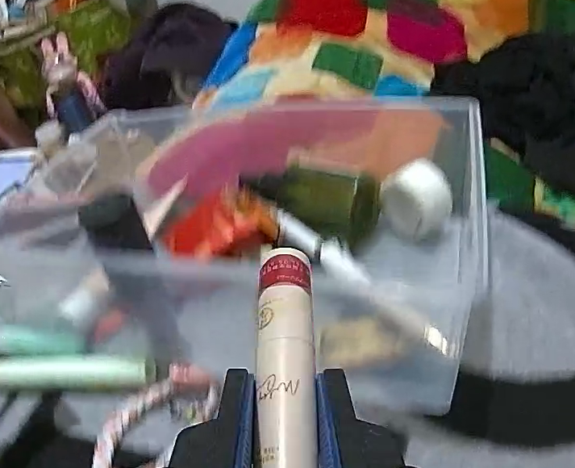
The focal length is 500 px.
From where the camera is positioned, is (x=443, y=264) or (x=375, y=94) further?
(x=375, y=94)

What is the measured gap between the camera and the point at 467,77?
62.5cm

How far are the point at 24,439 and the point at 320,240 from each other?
0.19 metres

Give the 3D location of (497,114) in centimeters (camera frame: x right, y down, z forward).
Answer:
(25.4, -14.7, 55.7)

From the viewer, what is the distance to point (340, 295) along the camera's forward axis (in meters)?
0.17

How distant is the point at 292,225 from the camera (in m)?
0.28

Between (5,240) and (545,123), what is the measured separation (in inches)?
23.16

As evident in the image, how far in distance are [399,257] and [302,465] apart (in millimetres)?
198

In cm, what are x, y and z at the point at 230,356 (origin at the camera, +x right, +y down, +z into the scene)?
(-2.5, 5.3, 21.1)

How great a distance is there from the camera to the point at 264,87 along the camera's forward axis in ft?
2.27

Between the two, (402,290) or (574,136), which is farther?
(574,136)

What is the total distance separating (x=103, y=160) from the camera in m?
0.34

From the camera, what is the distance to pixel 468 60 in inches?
27.13

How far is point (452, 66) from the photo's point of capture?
0.68 meters

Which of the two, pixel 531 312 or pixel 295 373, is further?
pixel 531 312

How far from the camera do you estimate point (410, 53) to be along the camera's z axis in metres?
0.74

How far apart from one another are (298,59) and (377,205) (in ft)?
1.66

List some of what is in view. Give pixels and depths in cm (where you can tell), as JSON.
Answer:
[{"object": "braided rope", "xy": [122, 423]}, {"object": "red band", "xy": [285, 272]}, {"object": "pale green tubes", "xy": [63, 372], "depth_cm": 22.9}]
